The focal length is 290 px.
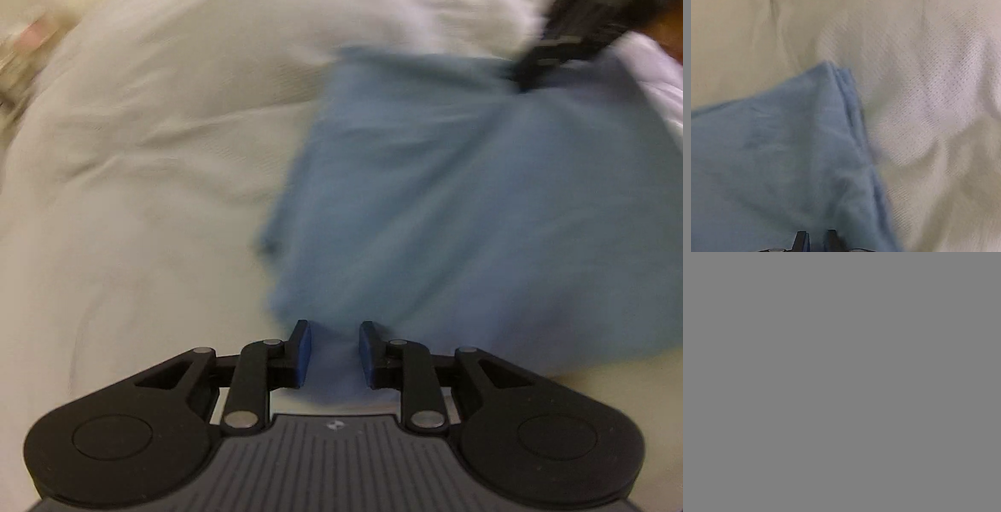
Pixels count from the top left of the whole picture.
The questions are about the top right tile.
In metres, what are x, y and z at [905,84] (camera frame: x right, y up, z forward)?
(0.058, 0.041, 0.279)

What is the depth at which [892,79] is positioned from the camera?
28.2cm

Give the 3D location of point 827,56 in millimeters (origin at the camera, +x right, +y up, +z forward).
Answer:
(-18, 72, 298)

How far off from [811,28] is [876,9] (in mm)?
77

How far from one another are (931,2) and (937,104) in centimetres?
13.4

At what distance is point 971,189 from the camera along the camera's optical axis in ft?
0.708

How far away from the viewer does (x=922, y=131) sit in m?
0.256

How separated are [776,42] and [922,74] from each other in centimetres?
18.7

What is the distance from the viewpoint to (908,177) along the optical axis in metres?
0.234

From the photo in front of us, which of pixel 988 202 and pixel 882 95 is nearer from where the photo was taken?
pixel 988 202

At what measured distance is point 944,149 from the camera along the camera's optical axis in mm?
244

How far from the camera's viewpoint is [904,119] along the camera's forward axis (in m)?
0.264

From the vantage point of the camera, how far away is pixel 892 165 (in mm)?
241

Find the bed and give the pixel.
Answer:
[951,95]

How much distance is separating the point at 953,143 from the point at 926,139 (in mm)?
25

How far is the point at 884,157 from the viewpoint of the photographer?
9.64 inches
